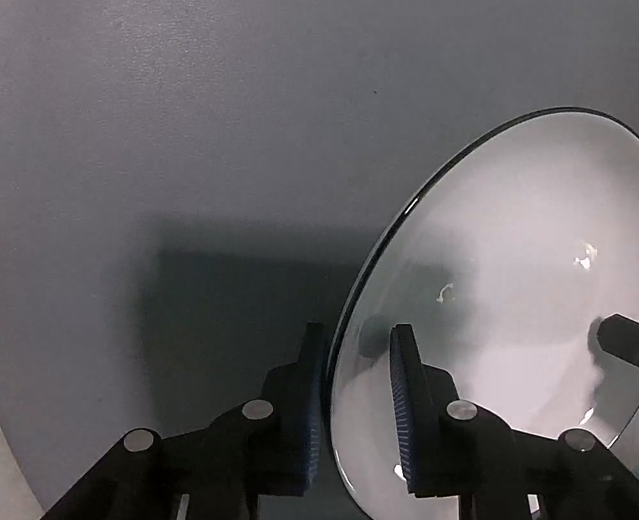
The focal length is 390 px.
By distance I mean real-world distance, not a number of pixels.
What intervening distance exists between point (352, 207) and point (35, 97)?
0.10 meters

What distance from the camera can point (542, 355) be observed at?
0.14m

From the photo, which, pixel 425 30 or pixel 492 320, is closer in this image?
pixel 425 30

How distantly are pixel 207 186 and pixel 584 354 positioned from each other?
0.17 metres

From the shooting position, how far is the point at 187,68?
9.3cm

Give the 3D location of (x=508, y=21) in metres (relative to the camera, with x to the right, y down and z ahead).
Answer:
(0.066, -0.084, 0.109)

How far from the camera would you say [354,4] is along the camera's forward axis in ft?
0.32

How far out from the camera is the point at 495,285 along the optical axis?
12.4 centimetres

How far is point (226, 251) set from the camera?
0.11 metres

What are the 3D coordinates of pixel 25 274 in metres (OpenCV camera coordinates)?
(-0.090, 0.006, 0.095)

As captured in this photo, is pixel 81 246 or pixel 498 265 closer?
pixel 81 246

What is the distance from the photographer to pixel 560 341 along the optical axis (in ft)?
0.45

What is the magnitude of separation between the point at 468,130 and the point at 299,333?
83mm

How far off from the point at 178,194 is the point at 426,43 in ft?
0.28

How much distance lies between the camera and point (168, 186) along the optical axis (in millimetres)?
100

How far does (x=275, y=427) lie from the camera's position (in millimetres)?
76

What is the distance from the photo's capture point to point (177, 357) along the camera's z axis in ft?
0.37

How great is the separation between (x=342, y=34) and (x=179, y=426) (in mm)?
133

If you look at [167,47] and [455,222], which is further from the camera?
[455,222]

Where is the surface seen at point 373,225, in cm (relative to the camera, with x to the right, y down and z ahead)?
(1.6, -1.0, 11.5)

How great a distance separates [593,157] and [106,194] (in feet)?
0.51
